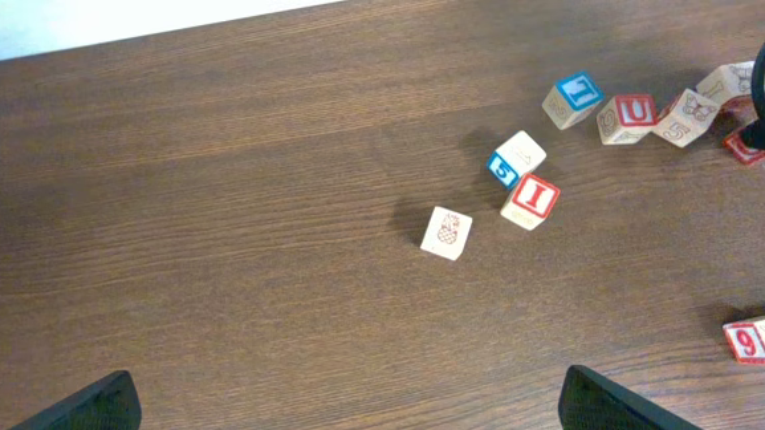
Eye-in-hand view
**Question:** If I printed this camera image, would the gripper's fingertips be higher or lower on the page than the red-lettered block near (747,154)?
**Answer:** lower

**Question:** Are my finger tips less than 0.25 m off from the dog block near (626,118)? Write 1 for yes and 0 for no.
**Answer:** 0

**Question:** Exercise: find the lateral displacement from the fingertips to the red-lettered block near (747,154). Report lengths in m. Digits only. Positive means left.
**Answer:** -0.339

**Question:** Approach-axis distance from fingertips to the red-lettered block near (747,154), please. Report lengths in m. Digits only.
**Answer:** 0.291

